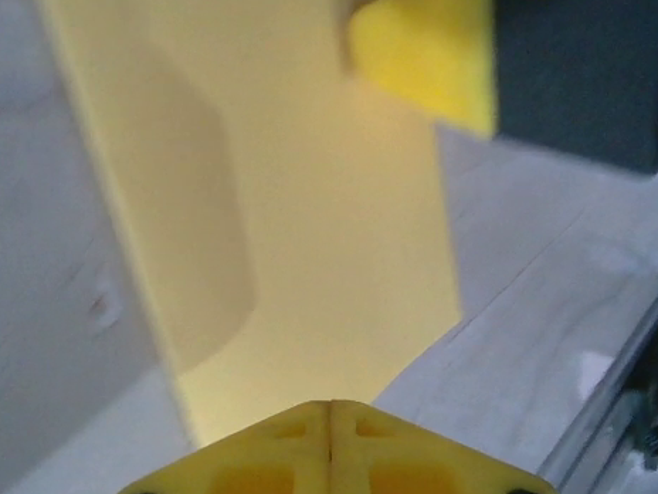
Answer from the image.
> Quick one: depth of the point at (419, 203) in mm? Roughly is fine. Answer in JSON.
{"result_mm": 157}
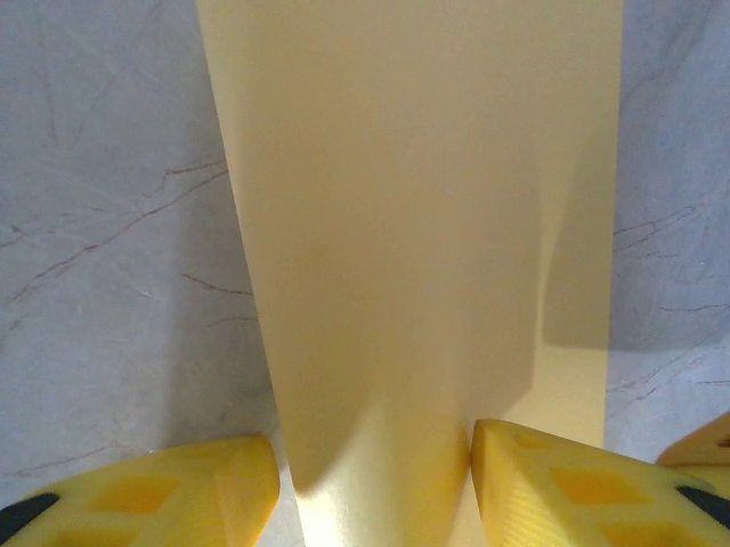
> Quick one: depth of the point at (358, 55) in mm? Roughly is fine. Answer in JSON.
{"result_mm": 75}
